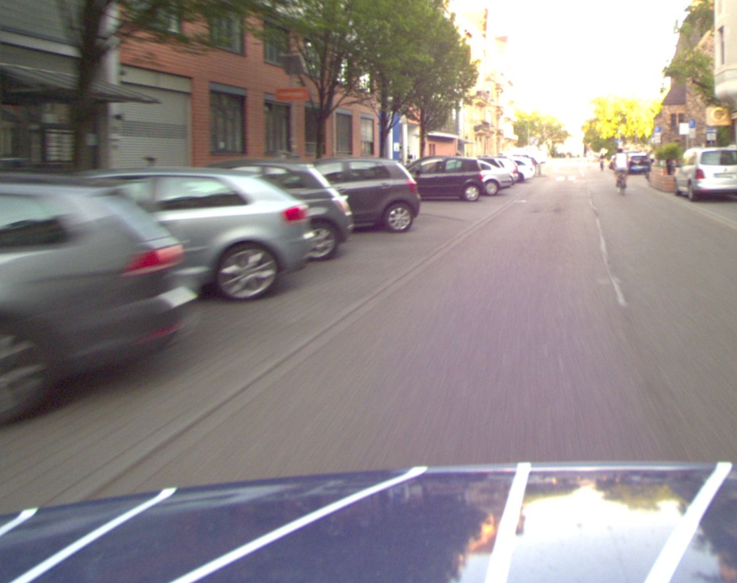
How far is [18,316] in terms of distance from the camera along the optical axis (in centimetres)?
407

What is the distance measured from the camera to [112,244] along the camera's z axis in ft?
14.2

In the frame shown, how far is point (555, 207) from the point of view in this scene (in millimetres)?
17536

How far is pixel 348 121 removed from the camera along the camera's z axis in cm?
3310

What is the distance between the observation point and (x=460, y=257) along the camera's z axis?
32.4 feet

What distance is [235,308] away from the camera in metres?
6.91

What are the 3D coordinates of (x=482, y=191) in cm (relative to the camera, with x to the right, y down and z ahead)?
(403, -336, 2006)

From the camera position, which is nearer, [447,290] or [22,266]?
[22,266]

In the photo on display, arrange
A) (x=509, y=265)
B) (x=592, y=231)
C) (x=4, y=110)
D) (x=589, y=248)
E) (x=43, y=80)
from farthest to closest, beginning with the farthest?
1. (x=4, y=110)
2. (x=43, y=80)
3. (x=592, y=231)
4. (x=589, y=248)
5. (x=509, y=265)

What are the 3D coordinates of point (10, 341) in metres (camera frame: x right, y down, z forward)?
(-1.86, 0.20, 4.05)

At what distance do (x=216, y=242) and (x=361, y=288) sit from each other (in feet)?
6.68

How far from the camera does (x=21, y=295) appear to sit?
4138mm

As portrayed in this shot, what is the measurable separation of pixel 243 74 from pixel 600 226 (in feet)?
52.7

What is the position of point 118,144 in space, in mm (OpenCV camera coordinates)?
(-6564, -4223, 18340)

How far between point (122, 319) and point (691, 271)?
6517 millimetres

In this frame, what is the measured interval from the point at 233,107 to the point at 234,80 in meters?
0.99

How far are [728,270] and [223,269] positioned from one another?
6.19 meters

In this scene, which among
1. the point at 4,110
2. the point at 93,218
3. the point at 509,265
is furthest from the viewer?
the point at 4,110

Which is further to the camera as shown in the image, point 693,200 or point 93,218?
point 693,200

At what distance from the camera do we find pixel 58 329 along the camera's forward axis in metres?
4.17

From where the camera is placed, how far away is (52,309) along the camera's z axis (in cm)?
415

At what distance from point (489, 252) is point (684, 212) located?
7269mm

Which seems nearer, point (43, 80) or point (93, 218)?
point (93, 218)
